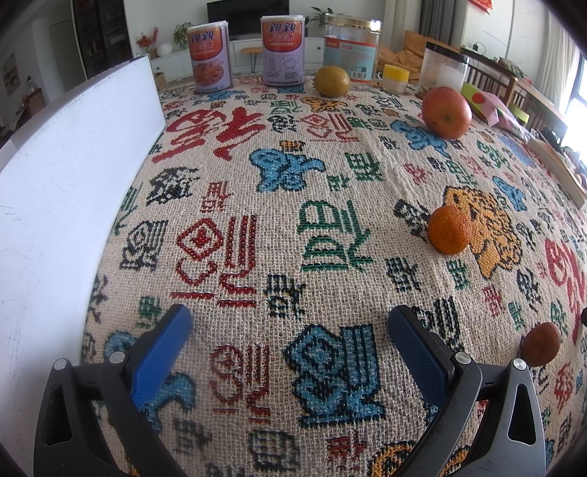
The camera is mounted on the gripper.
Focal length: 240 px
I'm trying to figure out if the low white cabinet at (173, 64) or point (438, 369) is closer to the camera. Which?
Should be point (438, 369).

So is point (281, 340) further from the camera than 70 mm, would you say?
Yes

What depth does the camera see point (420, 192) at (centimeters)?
I'd estimate 17.1 cm.

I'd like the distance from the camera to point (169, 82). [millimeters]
Its depth is about 1985 mm.

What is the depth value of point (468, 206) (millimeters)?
163 mm.

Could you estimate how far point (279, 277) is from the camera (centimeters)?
12.6 cm.

